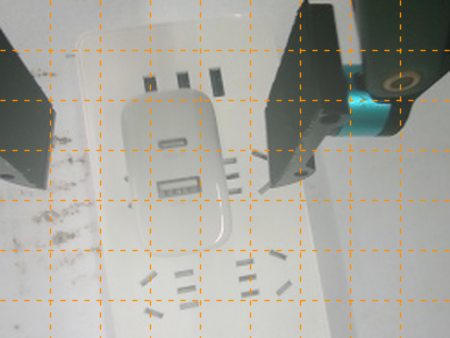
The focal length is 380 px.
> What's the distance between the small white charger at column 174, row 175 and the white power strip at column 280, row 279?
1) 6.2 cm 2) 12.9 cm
1
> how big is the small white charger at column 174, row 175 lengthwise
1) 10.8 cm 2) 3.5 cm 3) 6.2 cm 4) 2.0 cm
3
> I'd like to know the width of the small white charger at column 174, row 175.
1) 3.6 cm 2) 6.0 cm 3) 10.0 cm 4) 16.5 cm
1
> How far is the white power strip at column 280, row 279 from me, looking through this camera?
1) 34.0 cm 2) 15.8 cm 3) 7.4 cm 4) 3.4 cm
2
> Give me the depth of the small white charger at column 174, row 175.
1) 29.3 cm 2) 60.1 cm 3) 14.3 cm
3
